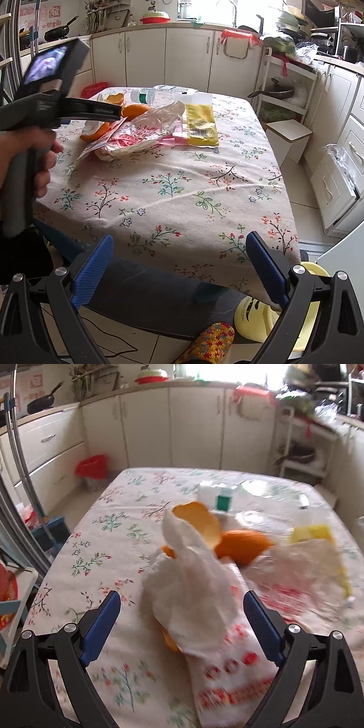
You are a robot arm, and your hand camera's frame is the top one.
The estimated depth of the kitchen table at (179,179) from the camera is 213 millimetres.
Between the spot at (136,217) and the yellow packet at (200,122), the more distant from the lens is the yellow packet at (200,122).
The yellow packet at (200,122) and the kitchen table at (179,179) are 130 millimetres apart.
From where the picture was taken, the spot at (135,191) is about 195 millimetres away.
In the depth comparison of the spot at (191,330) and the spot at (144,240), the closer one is the spot at (144,240).
